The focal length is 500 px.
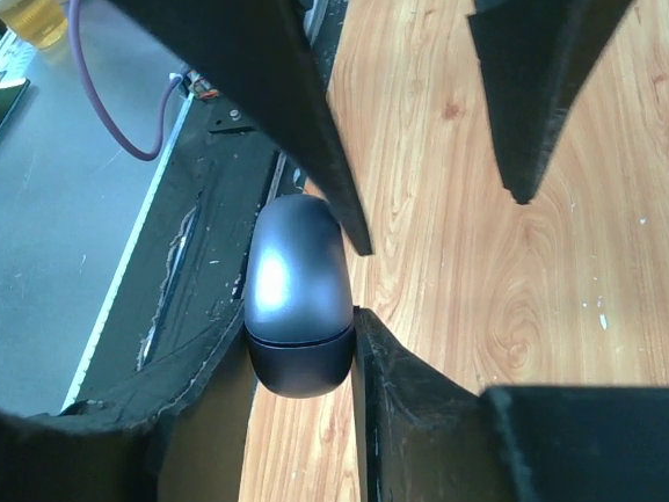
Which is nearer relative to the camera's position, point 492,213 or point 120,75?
point 492,213

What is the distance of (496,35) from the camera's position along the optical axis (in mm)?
129

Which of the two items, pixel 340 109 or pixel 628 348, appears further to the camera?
pixel 340 109

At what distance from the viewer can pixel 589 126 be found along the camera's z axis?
0.349 m

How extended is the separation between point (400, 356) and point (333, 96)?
391mm

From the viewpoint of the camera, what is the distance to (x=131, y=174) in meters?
0.501

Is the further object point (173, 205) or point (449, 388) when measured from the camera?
point (173, 205)

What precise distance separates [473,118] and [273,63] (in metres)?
0.334

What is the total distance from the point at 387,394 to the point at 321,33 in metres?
0.494

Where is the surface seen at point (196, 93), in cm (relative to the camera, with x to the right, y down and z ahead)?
(-14.7, -16.7, 52.4)

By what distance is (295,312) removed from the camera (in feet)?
0.379

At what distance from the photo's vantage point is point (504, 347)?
11.61 inches

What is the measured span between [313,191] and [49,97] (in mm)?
460

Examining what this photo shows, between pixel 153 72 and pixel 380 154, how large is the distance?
1.110 feet

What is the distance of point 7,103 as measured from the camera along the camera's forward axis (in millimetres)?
670

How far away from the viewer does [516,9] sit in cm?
11.5

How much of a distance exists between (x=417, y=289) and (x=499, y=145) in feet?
0.623

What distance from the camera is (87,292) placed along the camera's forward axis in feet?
1.437

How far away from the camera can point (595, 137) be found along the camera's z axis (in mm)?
343

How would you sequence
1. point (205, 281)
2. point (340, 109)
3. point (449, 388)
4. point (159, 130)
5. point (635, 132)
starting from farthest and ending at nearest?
1. point (159, 130)
2. point (340, 109)
3. point (205, 281)
4. point (635, 132)
5. point (449, 388)

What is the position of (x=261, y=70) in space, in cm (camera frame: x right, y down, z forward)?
(-1.2, -3.0, 8.2)

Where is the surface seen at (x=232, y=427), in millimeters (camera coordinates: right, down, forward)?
(-24, 42, 117)

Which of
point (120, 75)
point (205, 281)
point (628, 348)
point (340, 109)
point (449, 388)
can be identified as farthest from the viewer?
point (120, 75)
